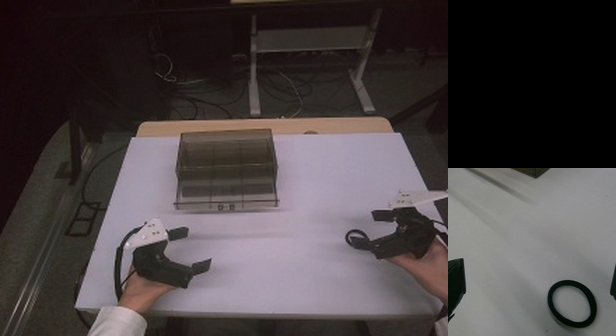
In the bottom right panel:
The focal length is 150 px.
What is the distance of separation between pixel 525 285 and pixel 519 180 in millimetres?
194

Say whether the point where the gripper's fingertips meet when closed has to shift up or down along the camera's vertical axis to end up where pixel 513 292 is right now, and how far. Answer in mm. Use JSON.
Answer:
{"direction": "down", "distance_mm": 38}

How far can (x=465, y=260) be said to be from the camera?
19.5 centimetres

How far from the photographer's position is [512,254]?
0.19m

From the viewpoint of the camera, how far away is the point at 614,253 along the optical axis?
17.4 cm

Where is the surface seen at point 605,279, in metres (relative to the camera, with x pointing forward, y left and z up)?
(0.161, -0.075, -0.028)

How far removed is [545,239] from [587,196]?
96mm

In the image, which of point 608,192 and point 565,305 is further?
point 608,192

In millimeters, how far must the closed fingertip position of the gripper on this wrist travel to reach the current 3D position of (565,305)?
68

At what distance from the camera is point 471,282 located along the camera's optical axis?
178mm

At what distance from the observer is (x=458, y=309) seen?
0.16 meters

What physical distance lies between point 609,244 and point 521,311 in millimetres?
124

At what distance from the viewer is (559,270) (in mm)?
172

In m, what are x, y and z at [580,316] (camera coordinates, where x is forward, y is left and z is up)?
(0.145, -0.045, -0.060)

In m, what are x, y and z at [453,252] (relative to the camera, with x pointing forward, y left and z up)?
(0.205, 0.109, 0.000)

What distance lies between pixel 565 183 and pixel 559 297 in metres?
0.18

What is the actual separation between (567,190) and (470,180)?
0.19m

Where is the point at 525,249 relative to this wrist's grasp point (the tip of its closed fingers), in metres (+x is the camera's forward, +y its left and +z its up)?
(0.080, 0.010, 0.010)

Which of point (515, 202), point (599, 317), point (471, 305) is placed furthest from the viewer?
point (515, 202)

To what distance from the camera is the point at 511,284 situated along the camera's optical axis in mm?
170

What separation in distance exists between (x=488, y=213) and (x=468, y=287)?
0.395 feet

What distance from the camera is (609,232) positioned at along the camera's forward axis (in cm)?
19.0

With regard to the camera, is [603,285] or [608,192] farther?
[608,192]

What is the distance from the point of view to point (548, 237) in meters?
0.20

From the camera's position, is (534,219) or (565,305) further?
(534,219)

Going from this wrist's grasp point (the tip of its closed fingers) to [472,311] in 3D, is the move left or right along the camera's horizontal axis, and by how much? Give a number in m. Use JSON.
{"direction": "left", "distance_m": 0.066}

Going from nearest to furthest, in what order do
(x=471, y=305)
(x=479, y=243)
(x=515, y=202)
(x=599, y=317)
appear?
(x=599, y=317) → (x=471, y=305) → (x=479, y=243) → (x=515, y=202)
